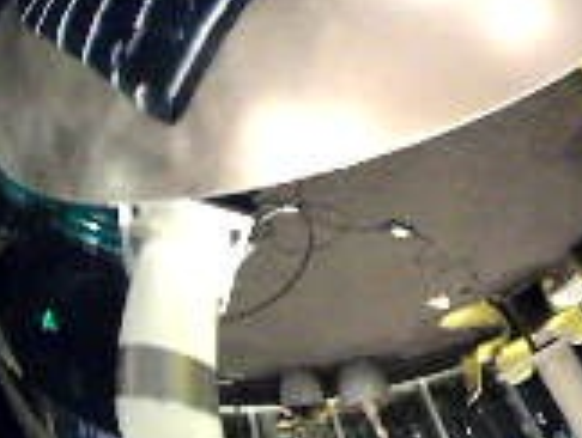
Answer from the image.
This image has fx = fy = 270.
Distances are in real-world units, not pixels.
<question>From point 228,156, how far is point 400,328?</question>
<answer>97.0 in</answer>
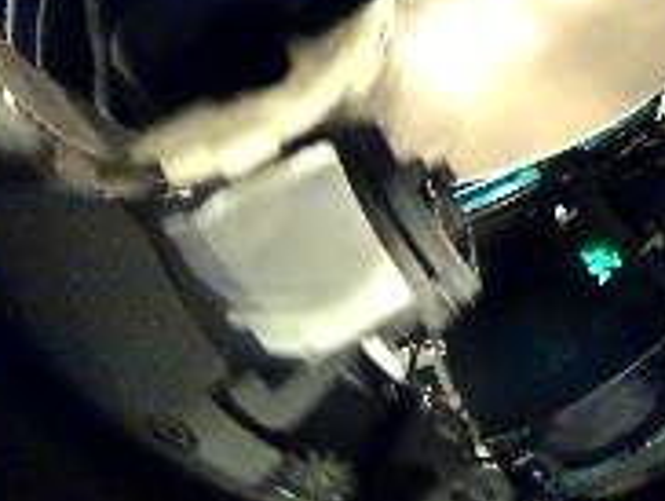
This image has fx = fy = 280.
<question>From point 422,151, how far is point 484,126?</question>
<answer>0.9 in</answer>
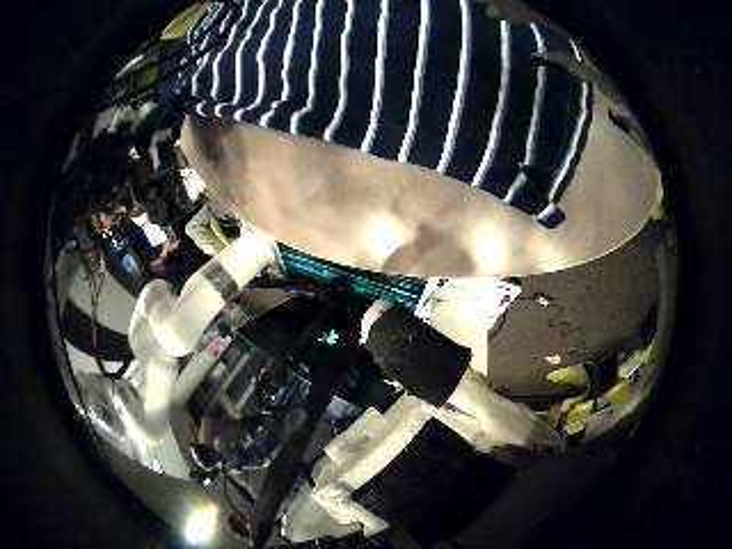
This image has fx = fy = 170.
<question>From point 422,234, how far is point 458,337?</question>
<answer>5.9 in</answer>
